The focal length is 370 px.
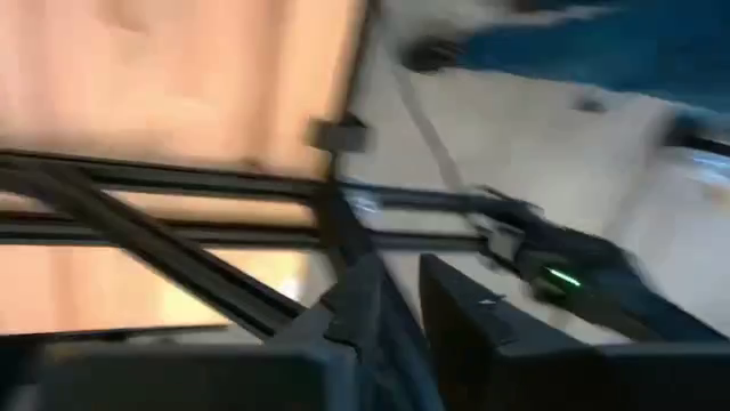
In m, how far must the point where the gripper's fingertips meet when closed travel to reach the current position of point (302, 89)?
0.269

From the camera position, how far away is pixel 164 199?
33.4 cm

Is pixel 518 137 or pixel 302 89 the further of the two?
pixel 518 137

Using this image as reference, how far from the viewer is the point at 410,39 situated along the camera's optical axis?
1.074 m

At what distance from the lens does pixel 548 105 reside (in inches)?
53.92

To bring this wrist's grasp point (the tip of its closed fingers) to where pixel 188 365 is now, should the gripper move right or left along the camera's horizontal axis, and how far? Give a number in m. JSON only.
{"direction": "left", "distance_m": 0.027}

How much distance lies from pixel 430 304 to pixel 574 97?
1.576m

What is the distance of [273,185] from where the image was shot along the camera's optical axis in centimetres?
36.6

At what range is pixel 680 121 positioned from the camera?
1.617 m

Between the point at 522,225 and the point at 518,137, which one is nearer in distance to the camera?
the point at 522,225

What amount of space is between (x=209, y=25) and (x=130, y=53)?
0.207 feet

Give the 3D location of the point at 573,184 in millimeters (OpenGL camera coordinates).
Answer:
(909, 109, -1622)

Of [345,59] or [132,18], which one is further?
[345,59]

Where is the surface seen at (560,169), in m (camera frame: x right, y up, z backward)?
(0.818, 0.167, -1.555)

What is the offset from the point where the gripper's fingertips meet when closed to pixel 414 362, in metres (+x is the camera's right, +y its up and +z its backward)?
(0.014, -0.058, -0.076)

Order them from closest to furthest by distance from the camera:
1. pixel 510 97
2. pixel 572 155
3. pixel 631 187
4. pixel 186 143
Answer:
pixel 186 143, pixel 510 97, pixel 572 155, pixel 631 187

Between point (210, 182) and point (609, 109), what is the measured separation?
162.8 centimetres

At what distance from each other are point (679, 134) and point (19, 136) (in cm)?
218.8

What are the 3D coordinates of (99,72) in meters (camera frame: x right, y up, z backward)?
(-0.206, 0.105, -0.280)

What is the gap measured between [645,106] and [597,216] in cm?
53.0

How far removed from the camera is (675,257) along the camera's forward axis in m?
2.165

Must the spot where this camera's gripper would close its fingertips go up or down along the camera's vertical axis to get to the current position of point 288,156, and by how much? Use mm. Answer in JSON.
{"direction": "up", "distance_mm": 70}

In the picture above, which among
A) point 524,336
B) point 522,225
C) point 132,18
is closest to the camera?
point 524,336

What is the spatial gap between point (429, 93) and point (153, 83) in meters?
0.995

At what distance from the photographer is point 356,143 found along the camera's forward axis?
37.3 cm

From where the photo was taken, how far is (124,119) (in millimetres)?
302

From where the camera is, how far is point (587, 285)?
34.5 centimetres
